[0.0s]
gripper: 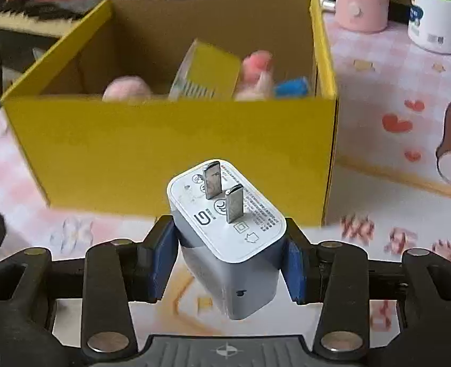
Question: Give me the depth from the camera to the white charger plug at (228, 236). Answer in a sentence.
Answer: It's roughly 4.6 inches from the lens.

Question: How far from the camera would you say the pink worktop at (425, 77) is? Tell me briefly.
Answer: About 17.6 inches.

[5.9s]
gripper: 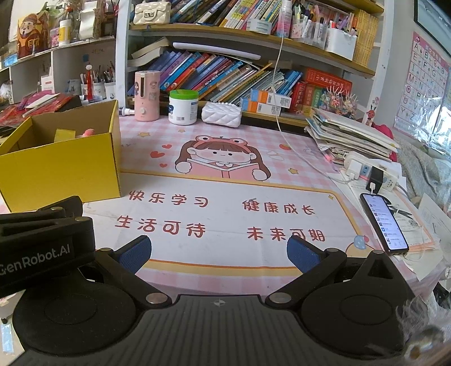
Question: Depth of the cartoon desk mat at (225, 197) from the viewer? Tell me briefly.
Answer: About 14.6 inches from the camera.

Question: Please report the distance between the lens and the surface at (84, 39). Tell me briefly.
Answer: Looks like 19.2 inches.

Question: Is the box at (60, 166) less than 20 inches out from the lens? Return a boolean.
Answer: True

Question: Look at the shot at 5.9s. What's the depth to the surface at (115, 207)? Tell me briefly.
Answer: About 12.2 inches from the camera.

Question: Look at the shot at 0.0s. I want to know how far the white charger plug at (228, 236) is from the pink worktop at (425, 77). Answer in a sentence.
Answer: That's roughly 17.4 inches.

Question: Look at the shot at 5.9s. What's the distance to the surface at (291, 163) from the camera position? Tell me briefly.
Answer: Around 20.3 inches.

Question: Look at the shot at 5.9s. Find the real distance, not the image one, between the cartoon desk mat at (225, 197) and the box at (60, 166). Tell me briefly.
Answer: About 11.1 inches, straight-line.

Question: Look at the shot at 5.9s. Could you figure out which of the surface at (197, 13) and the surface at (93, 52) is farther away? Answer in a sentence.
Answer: The surface at (93, 52), it's more distant.

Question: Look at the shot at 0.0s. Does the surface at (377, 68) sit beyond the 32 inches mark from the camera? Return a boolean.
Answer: False

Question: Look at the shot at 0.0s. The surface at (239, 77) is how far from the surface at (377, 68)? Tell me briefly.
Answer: Straight line: 9.2 inches.

